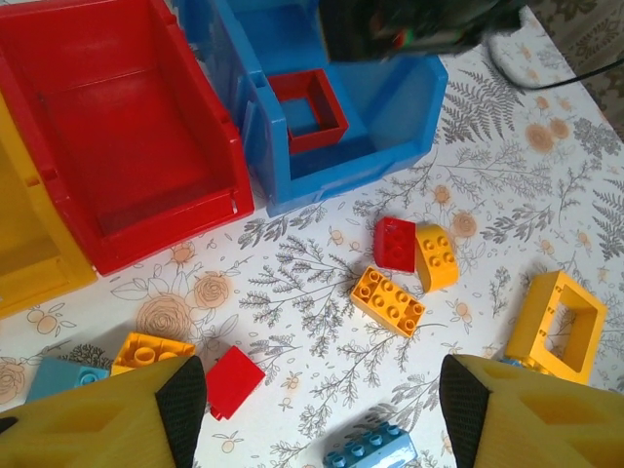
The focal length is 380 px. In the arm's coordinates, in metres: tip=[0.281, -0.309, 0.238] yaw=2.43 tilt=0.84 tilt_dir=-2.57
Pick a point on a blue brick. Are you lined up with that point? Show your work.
Blue brick: pixel (57, 375)
Spot straight below the gripper: (241, 372)
Error right in the image ≈ -0.116 m
Error up in the image ≈ -0.001 m
Image right, in the arm's axes = (cos(yaw), sin(yaw)) = (cos(2.43), sin(2.43)) = (-0.757, 0.653)
Image up, in the arm's axes = (-sin(yaw), cos(yaw)) = (-0.653, -0.757)
Move = error right × image right + error up × image up = -0.116 × (-0.757, 0.653) + (-0.001) × (-0.653, -0.757) = (0.088, -0.075) m
Target = tip + move = (0.281, -0.309) + (0.088, -0.075) = (0.369, -0.384) m
Length of the move = √(0.088² + (-0.075)²) = 0.116 m
Lined up (within 0.02 m)? 0.116 ≥ 0.02, so no
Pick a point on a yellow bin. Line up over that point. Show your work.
Yellow bin: pixel (44, 265)
Spot straight below the gripper: (241, 372)
Error right in the image ≈ -0.129 m
Error up in the image ≈ 0.065 m
Image right, in the arm's axes = (cos(yaw), sin(yaw)) = (cos(2.43), sin(2.43)) = (-0.757, 0.653)
Image up, in the arm's axes = (-sin(yaw), cos(yaw)) = (-0.653, -0.757)
Move = error right × image right + error up × image up = -0.129 × (-0.757, 0.653) + 0.065 × (-0.653, -0.757) = (0.055, -0.133) m
Target = tip + move = (0.281, -0.309) + (0.055, -0.133) = (0.336, -0.442) m
Length of the move = √(0.055² + (-0.133)²) = 0.144 m
Lined up to begin with (within 0.02 m)? 0.144 ≥ 0.02, so no
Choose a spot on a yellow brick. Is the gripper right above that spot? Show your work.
Yellow brick: pixel (375, 294)
Spot straight below the gripper: (241, 372)
Error right in the image ≈ 0.111 m
Error up in the image ≈ 0.061 m
Image right, in the arm's axes = (cos(yaw), sin(yaw)) = (cos(2.43), sin(2.43)) = (-0.757, 0.653)
Image up, in the arm's axes = (-sin(yaw), cos(yaw)) = (-0.653, -0.757)
Move = error right × image right + error up × image up = 0.111 × (-0.757, 0.653) + 0.061 × (-0.653, -0.757) = (-0.124, 0.026) m
Target = tip + move = (0.281, -0.309) + (-0.124, 0.026) = (0.157, -0.283) m
Length of the move = √((-0.124)² + 0.026²) = 0.127 m
Lined up (within 0.02 m)? 0.127 ≥ 0.02, so no
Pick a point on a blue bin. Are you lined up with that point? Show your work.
Blue bin: pixel (244, 58)
Spot straight below the gripper: (241, 372)
Error right in the image ≈ -0.018 m
Error up in the image ≈ 0.192 m
Image right, in the arm's axes = (cos(yaw), sin(yaw)) = (cos(2.43), sin(2.43)) = (-0.757, 0.653)
Image up, in the arm's axes = (-sin(yaw), cos(yaw)) = (-0.653, -0.757)
Move = error right × image right + error up × image up = -0.018 × (-0.757, 0.653) + 0.192 × (-0.653, -0.757) = (-0.112, -0.157) m
Target = tip + move = (0.281, -0.309) + (-0.112, -0.157) = (0.169, -0.466) m
Length of the move = √((-0.112)² + (-0.157)²) = 0.193 m
Lined up (within 0.02 m)? 0.193 ≥ 0.02, so no
